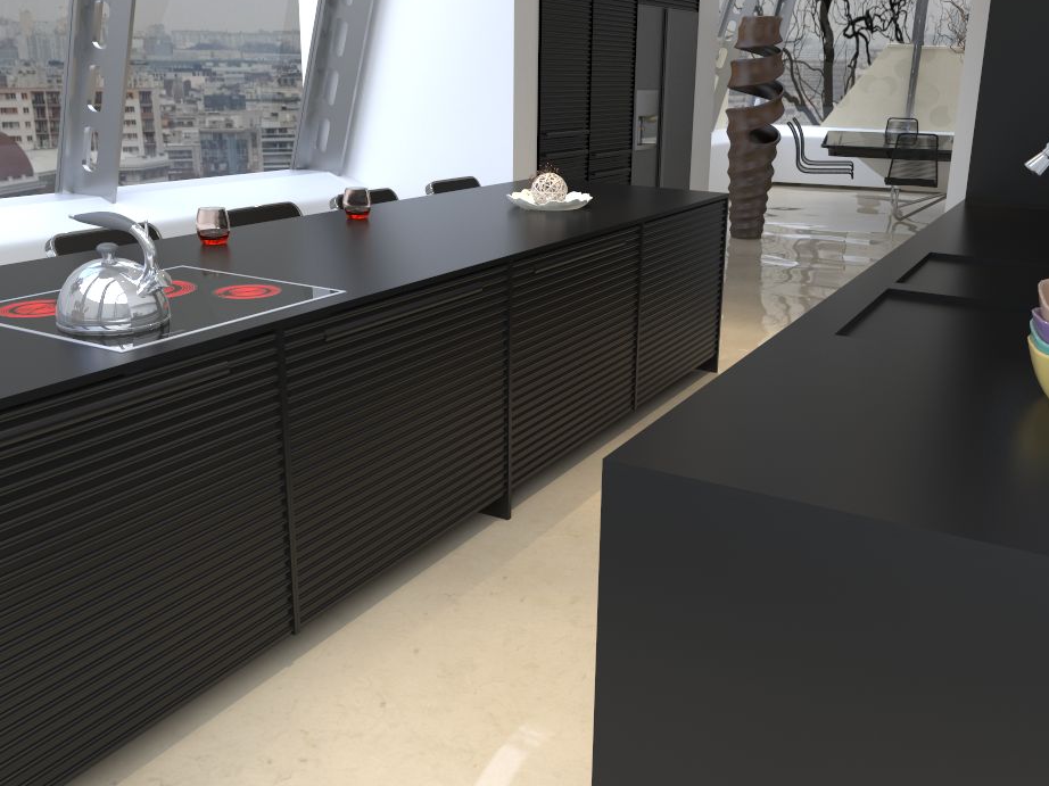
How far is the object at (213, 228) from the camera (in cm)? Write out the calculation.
Endpoints: (213, 206), (213, 245)
True span ≈ 11.6 cm
Span in the image = 245 - 206 = 39 px
Focal length ≈ 1010 px
Depth = focal length * true span / span in the image = 1010 * 11.6 / 39 = 300.4 cm
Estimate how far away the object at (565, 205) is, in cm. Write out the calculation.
Endpoints: (507, 197), (588, 202)
True span ≈ 32.6 cm
Span in the image = sqrt((588 - 507)^2 + (202 - 197)^2) = 81 px
Depth = focal length * true span / span in the image = 1010 * 32.6 / 81 = 406.5 cm
